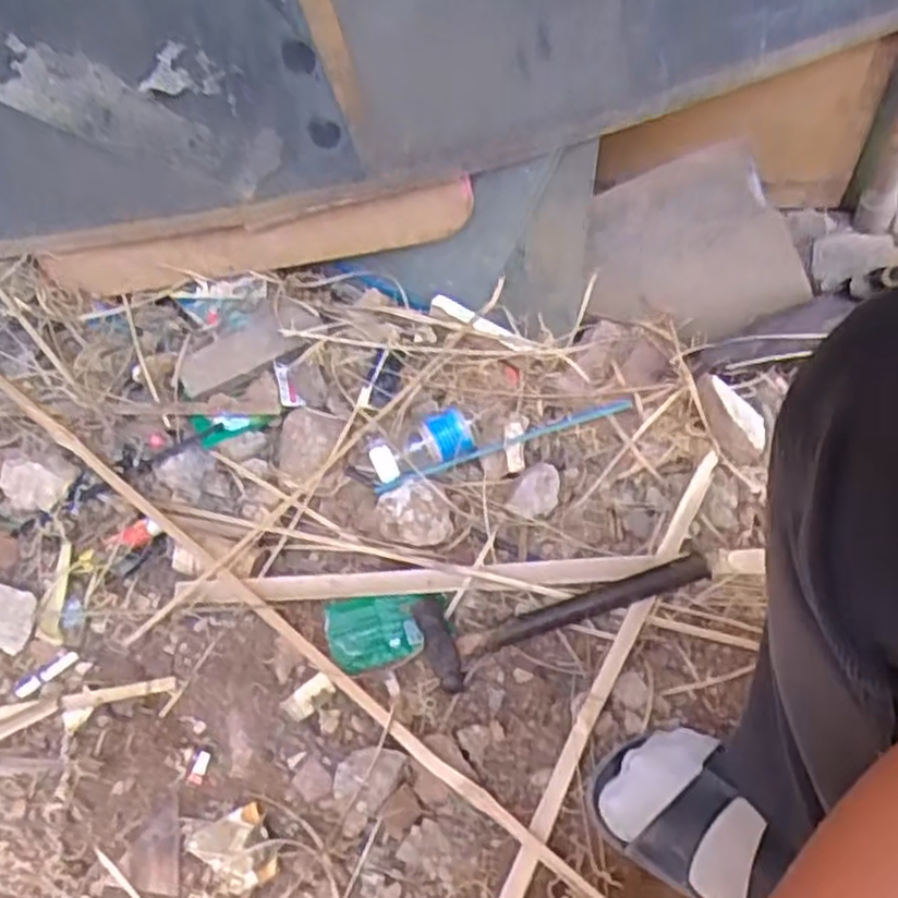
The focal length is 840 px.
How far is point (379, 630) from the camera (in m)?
0.671
